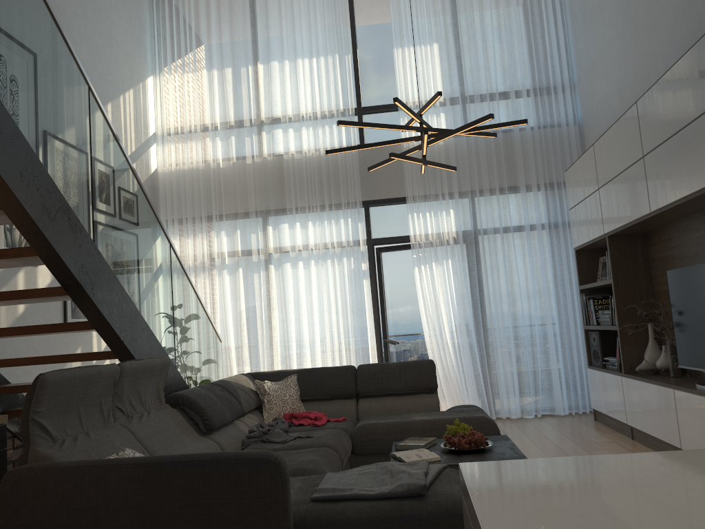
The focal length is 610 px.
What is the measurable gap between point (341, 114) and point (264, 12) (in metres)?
1.50

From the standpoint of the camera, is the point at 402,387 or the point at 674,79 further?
the point at 402,387

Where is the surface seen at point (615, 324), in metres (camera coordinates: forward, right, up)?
(5.17, 2.23, -0.50)

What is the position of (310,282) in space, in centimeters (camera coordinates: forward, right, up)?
(667, -45, -20)

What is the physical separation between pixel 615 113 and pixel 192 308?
4.12m

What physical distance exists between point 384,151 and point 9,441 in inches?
181

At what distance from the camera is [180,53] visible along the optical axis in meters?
7.15

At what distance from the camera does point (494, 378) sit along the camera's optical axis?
6480mm

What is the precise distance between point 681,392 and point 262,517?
3.01 m

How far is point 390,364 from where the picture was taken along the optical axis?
5.02 meters

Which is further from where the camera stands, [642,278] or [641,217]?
[642,278]

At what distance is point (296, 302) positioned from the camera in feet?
21.9

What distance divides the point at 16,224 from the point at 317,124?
4651 mm

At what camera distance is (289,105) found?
703cm

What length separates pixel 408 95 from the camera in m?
6.73

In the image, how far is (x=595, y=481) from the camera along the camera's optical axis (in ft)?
2.52

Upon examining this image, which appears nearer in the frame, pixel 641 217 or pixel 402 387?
pixel 641 217

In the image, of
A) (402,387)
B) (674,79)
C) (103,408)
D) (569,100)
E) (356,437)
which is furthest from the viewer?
(569,100)

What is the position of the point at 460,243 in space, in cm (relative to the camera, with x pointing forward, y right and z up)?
(653, 115, 22)

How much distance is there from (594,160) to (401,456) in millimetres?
3273

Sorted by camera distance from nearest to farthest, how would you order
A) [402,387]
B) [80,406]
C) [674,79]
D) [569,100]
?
[80,406] → [674,79] → [402,387] → [569,100]

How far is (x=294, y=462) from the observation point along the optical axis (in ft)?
10.1

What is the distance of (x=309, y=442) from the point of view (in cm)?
363
